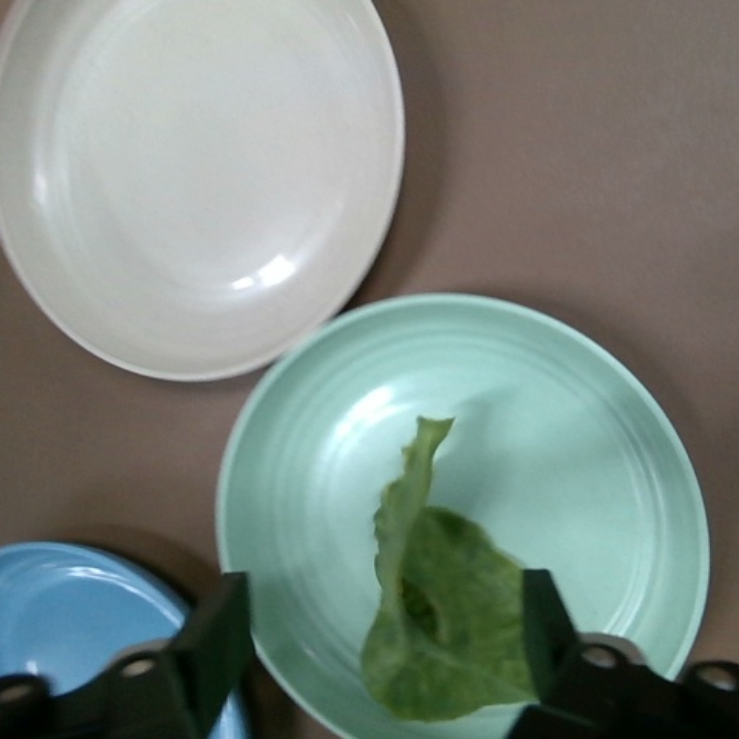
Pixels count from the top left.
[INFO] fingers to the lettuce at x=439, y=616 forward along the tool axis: 5 cm
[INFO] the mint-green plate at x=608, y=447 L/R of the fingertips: right
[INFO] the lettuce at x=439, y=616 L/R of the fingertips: right
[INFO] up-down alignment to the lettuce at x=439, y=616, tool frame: down: 4 cm
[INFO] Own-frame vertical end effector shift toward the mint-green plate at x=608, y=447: up
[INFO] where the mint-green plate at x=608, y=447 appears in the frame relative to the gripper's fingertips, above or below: above
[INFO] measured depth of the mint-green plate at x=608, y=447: 23 cm
